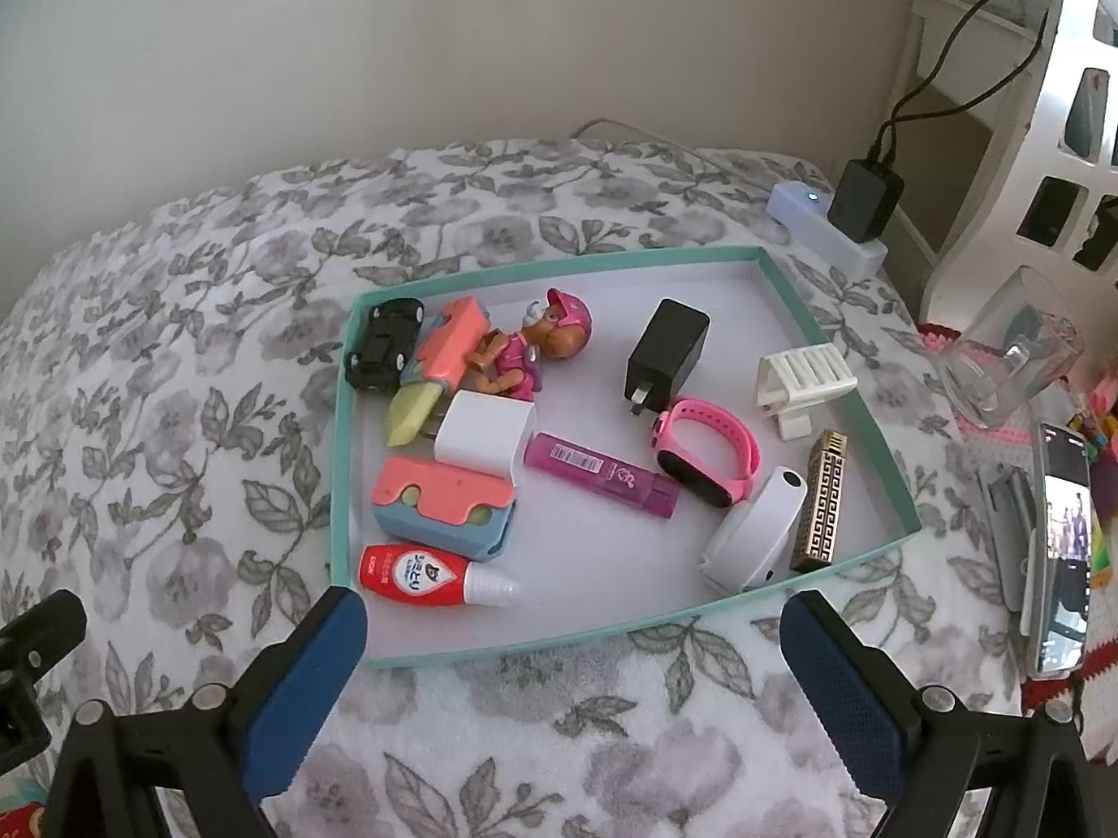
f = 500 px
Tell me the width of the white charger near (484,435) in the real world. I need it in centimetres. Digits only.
4.4

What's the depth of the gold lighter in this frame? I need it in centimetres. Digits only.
23.1

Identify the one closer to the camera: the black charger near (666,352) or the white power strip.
black charger

